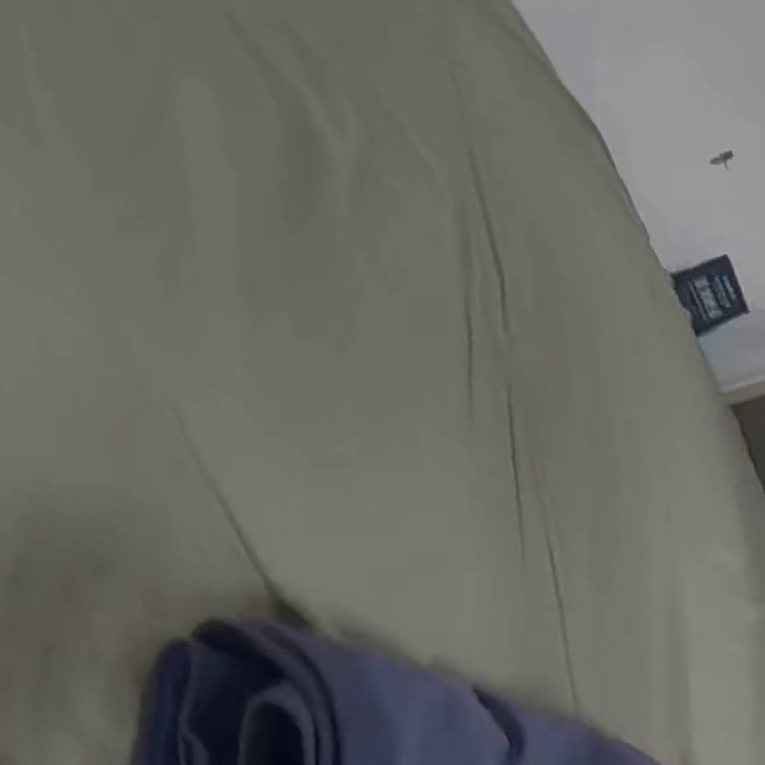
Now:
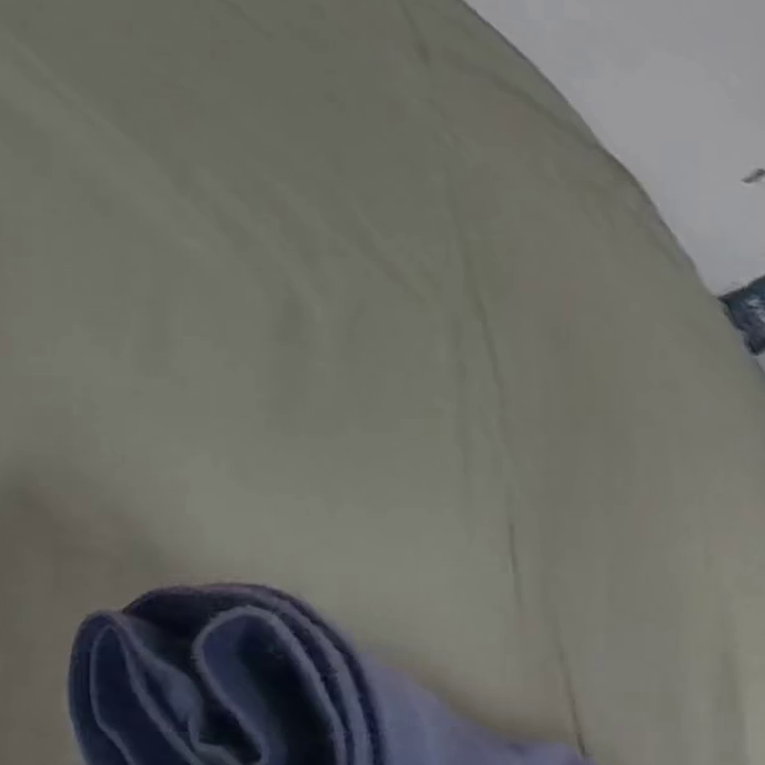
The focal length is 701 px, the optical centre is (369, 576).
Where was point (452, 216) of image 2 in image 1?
[457, 108]
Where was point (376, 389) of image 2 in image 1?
[389, 245]
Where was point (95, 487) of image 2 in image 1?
[59, 255]
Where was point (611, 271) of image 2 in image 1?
[587, 213]
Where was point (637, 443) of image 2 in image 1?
[613, 383]
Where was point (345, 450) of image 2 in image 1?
[358, 298]
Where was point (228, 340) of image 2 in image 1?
[236, 139]
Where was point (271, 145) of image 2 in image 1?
out of view
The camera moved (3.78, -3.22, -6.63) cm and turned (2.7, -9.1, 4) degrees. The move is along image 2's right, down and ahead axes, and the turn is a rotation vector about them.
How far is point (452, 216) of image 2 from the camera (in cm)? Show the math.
Same point in image 1: (457, 108)
Lens distortion: too large to triangulate
Estimated depth ≈ 44.5 cm
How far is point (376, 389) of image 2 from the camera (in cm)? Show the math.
Same point in image 1: (389, 245)
Lens distortion: too large to triangulate
Estimated depth ≈ 33.1 cm
